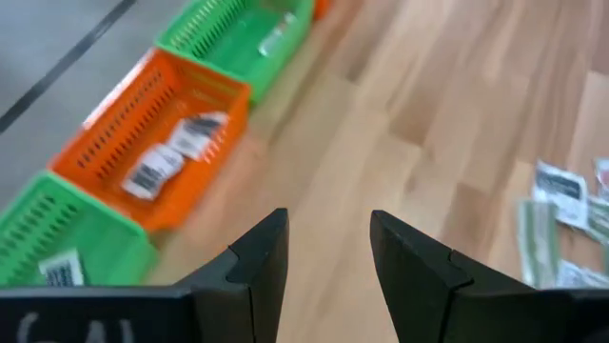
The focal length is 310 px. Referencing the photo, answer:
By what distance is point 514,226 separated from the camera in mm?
275

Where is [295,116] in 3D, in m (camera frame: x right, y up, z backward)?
(-0.012, 0.061, -0.329)

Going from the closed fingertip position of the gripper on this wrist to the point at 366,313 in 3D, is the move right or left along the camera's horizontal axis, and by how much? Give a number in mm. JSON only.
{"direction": "right", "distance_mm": 40}

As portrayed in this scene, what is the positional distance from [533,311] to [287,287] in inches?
9.41

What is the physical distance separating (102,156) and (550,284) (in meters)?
0.41

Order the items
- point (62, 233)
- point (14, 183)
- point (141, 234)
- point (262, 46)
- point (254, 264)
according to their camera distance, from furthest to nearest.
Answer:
point (14, 183) > point (262, 46) > point (62, 233) > point (141, 234) > point (254, 264)

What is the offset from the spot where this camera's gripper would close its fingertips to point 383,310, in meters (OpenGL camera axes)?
(0.054, -0.093, -0.143)

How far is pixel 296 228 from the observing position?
0.927 ft

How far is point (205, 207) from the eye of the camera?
0.29 metres

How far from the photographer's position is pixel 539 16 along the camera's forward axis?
37.1cm

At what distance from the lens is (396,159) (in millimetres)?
305

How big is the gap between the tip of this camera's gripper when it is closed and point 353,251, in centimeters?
17.3

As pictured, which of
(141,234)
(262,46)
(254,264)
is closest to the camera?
(254,264)

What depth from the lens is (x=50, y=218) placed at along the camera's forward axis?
0.27m

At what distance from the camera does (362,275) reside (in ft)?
0.87

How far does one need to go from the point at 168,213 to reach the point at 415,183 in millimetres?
223

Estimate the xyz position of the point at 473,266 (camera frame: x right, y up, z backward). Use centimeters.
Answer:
(3.7, -2.0, -6.7)

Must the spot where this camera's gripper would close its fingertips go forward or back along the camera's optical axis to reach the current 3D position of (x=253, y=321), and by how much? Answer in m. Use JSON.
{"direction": "back", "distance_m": 0.051}

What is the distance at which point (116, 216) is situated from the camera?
0.23m

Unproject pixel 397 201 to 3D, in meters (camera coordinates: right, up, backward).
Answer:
(0.085, -0.026, -0.289)

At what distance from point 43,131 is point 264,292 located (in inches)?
68.71

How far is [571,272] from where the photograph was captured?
255mm

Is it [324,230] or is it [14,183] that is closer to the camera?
[324,230]

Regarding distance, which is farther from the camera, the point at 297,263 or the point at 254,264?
the point at 297,263

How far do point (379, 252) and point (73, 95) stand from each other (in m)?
1.78

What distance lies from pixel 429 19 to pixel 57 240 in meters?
0.46

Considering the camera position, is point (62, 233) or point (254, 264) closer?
point (254, 264)
